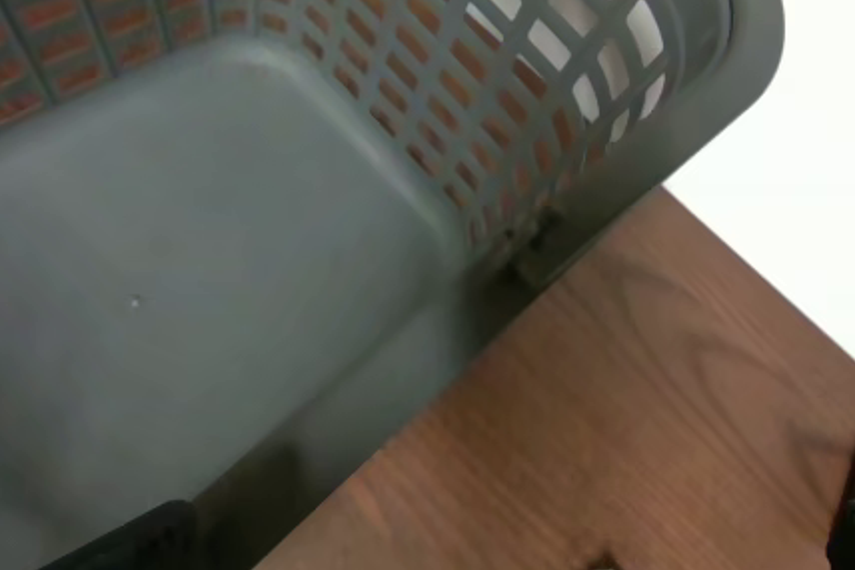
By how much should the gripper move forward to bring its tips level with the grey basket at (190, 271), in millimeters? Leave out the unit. 262
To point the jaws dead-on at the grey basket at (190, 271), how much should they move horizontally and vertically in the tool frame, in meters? left by 0.179 / down by 0.066
